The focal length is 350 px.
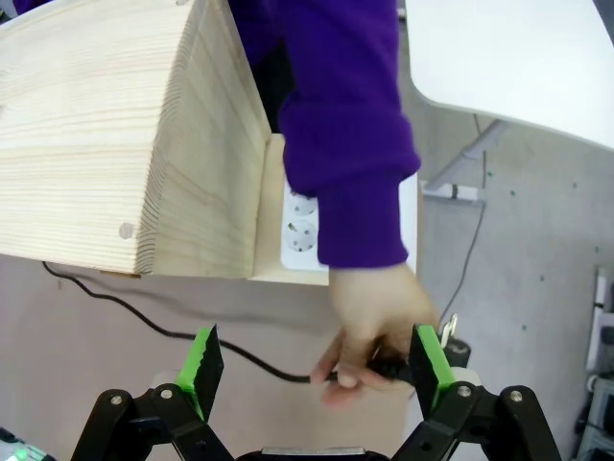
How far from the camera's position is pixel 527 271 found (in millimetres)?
1353

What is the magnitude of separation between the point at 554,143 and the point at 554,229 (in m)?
0.455

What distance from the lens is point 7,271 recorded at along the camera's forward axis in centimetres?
50.4

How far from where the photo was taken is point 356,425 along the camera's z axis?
45.3 centimetres

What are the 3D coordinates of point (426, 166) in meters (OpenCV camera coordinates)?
(0.516, -0.310, 1.435)

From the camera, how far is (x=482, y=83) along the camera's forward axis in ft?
1.742

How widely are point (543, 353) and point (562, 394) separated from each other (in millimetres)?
281

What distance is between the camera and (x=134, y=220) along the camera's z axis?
15.1 centimetres

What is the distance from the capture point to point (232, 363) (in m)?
0.471

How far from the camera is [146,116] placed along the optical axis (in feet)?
0.518

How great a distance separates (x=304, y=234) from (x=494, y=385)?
1.379 metres

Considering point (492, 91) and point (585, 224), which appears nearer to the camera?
point (492, 91)

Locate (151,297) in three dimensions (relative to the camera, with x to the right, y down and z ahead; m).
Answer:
(-0.238, 0.090, 0.487)

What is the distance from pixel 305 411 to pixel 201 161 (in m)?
0.387

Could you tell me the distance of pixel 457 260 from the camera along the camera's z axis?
1.377 m

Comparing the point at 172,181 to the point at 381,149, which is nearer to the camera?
the point at 172,181

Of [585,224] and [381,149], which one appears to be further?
[585,224]
